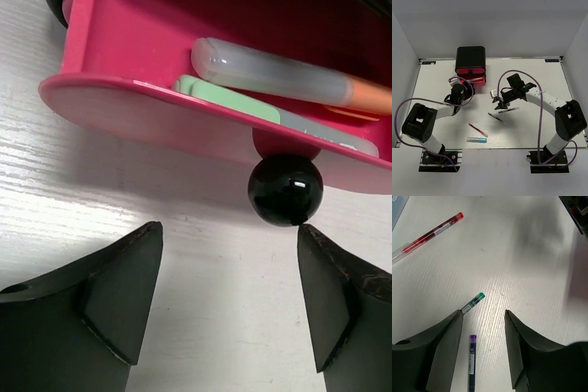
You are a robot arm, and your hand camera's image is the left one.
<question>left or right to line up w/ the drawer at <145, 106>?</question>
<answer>left</answer>
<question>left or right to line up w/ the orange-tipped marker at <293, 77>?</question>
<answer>right</answer>
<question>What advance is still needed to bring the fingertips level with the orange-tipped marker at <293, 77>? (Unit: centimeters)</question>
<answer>5.2</answer>
